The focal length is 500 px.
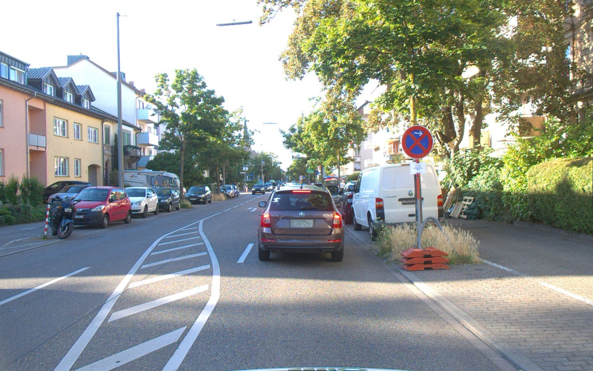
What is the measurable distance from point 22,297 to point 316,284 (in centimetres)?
428

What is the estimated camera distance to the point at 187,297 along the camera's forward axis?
6819 mm

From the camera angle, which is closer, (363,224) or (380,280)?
(380,280)

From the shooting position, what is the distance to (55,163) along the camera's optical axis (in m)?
39.6

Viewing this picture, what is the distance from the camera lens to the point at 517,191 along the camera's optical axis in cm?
1489

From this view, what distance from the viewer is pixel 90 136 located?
4668 centimetres

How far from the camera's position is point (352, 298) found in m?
6.86

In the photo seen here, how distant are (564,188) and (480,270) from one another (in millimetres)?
4870

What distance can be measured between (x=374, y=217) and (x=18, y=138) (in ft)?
97.5

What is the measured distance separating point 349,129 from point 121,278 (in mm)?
21610

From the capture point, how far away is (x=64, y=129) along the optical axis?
4137 centimetres

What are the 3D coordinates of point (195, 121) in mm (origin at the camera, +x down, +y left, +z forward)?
(-3876, 6970, 32947)

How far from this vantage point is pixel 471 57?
32.7 feet

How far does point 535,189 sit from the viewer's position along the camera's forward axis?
44.6 ft

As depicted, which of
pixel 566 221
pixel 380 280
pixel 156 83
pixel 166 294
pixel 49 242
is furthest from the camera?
pixel 156 83

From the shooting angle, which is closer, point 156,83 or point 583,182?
point 583,182

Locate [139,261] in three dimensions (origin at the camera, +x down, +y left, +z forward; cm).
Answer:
(153, 329, 1013)

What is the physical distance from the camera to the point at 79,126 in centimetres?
4425

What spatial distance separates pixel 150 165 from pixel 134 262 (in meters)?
47.7

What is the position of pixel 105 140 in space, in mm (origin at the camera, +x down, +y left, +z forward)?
(-4026, 19684, 50015)

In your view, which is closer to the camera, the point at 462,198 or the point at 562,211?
the point at 562,211

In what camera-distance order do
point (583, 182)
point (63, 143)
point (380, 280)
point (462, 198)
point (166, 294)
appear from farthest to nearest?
1. point (63, 143)
2. point (462, 198)
3. point (583, 182)
4. point (380, 280)
5. point (166, 294)

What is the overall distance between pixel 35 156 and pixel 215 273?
1372 inches
